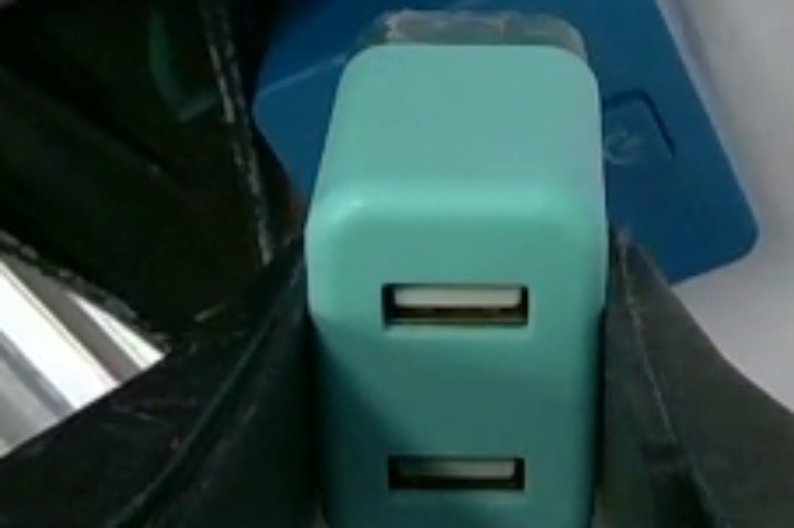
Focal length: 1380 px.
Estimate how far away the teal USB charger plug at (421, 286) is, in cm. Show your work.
True span ~ 2.6 cm
Opposite edges: (309, 286), (603, 286)
Span in pixels = 603 - 309 = 294 px
Distance = focal length * true span / span in pixels = 1380 * 2.6 / 294 = 12.2 cm
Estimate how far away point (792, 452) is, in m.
0.089
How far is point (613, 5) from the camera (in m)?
0.191
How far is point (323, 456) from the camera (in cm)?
11.9
